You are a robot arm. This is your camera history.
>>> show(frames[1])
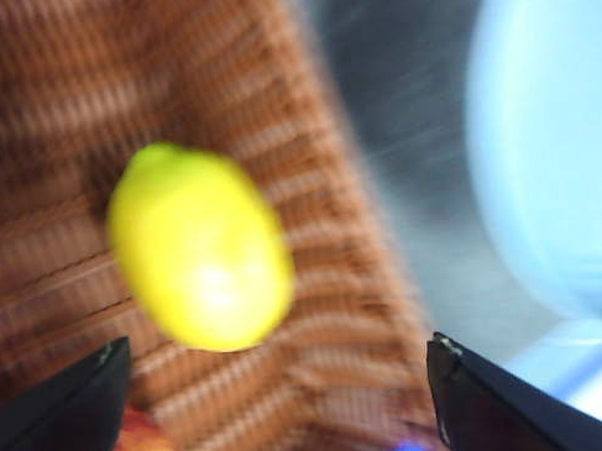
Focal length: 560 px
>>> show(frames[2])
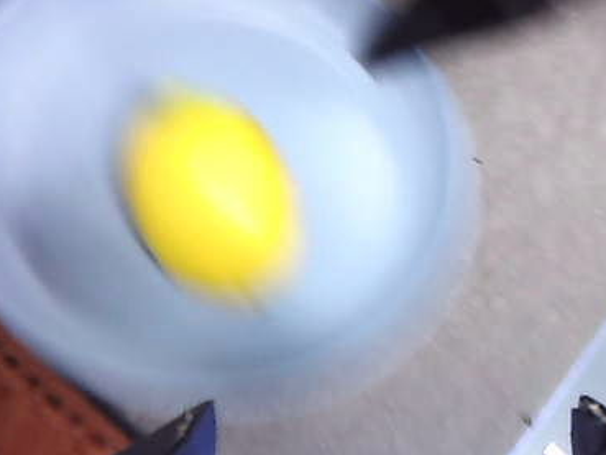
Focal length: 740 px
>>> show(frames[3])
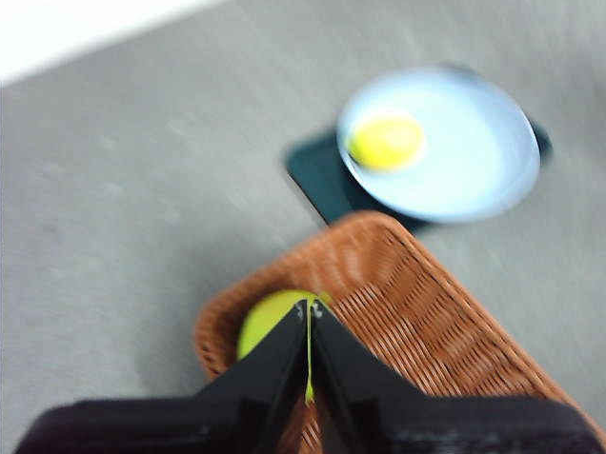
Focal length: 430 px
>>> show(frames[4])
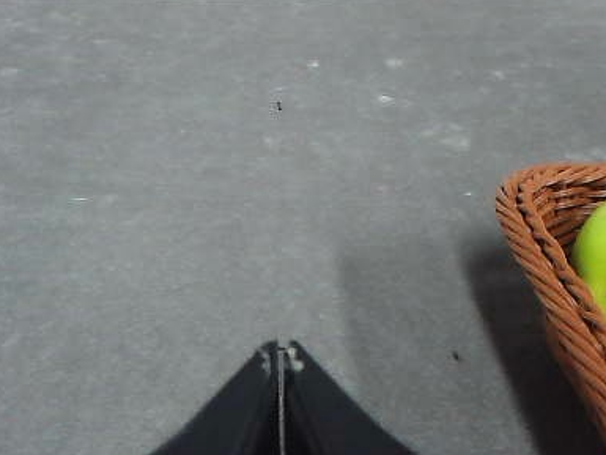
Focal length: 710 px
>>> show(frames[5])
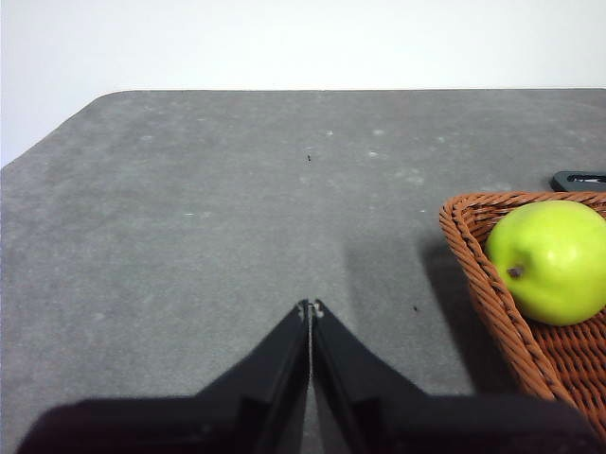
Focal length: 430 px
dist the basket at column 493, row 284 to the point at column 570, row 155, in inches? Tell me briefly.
15.1 in

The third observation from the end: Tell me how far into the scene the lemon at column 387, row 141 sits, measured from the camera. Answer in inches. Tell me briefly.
It's roughly 17.3 in from the lens.

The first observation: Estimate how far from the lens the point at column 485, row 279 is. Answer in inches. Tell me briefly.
About 12.7 in from the camera.

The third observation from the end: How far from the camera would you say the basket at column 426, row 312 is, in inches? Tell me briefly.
About 14.1 in.

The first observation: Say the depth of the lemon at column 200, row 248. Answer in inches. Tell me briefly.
The lemon at column 200, row 248 sits about 7.1 in away.

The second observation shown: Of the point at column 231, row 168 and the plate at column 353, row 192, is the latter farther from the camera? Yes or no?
Yes

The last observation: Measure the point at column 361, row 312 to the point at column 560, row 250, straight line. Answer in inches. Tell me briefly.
Around 5.0 in, point to point.

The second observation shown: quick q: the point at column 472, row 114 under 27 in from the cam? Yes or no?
Yes

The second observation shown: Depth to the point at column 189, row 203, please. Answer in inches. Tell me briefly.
Roughly 10.6 in.

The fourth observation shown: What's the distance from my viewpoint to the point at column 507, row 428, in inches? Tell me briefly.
Looks like 10.7 in.

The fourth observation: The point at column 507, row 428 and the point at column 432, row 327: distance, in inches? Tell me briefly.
roughly 2.3 in

